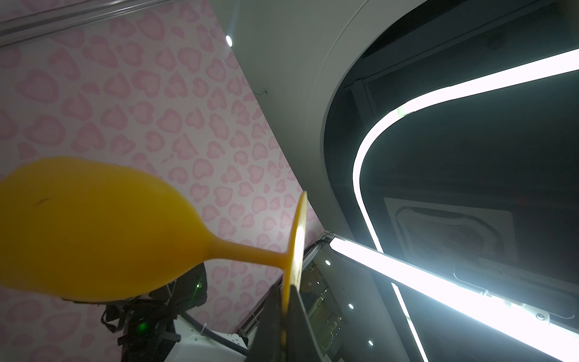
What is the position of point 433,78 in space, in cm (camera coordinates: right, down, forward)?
(130.1, -82.5, 173.5)

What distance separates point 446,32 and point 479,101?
52.0cm

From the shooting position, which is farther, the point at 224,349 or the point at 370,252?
the point at 370,252

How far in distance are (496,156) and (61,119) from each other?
242.0 cm

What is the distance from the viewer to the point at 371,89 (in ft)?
7.11

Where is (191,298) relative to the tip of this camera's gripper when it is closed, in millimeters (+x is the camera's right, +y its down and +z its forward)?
(-148, 129, 239)

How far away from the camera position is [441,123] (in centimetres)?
170.6

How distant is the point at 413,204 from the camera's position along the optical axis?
208.9cm

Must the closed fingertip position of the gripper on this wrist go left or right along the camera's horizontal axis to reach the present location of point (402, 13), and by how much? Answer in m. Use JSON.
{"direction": "right", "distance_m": 0.724}

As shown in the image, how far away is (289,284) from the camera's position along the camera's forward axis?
84mm

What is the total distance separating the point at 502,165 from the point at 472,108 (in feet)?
1.54

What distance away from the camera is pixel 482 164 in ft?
5.33

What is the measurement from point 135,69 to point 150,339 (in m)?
0.64

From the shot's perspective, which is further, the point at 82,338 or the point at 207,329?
the point at 82,338

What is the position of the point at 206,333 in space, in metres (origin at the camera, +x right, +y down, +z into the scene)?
(-0.145, 0.274, 0.389)

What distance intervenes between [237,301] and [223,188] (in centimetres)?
41.7

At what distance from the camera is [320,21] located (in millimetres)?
1578

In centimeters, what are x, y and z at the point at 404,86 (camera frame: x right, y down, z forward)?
(116.8, -84.1, 192.8)

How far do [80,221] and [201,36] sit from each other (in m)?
0.77

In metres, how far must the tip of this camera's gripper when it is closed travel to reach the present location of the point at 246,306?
0.84

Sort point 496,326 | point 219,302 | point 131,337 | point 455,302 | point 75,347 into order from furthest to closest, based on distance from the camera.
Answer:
1. point 219,302
2. point 75,347
3. point 455,302
4. point 496,326
5. point 131,337

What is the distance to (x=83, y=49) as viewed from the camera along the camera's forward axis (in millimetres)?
529

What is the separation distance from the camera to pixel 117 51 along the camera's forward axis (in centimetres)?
56.4

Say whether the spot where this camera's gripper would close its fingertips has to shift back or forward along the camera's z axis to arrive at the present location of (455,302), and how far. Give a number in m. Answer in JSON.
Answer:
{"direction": "forward", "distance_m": 0.410}

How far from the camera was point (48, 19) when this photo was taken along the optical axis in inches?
18.68

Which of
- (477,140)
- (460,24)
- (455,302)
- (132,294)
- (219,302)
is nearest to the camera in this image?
(132,294)

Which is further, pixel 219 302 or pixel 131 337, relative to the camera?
pixel 219 302
